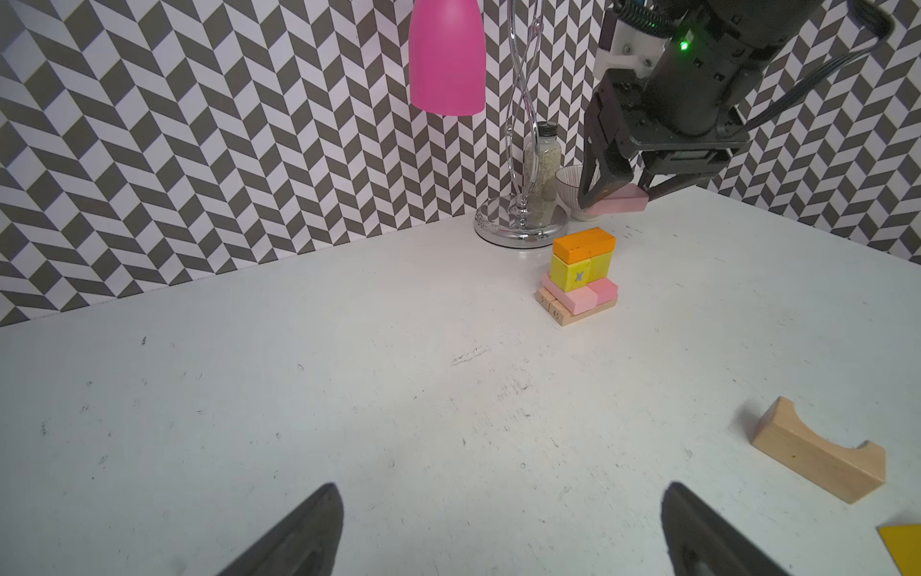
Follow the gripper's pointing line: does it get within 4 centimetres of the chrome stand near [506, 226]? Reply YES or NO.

YES

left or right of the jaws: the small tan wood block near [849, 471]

To reach the small tan wood block near [849, 471], the hand has to go right.

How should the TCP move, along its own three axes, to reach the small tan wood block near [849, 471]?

The fingertips will meet the small tan wood block near [849, 471] after a gripper-frame move of 22.5 centimetres to the right, 8.5 centimetres down and 7.7 centimetres forward.

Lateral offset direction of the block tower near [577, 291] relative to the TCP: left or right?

From the hand's current position, the block tower near [577, 291] is to the right.

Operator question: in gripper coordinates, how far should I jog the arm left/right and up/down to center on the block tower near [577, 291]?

Aligning the claw with the block tower near [577, 291] in the end effector's frame takes 8.9 centimetres to the right and 4.3 centimetres down.

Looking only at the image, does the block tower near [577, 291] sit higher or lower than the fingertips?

In the image, the block tower near [577, 291] appears higher than the fingertips.

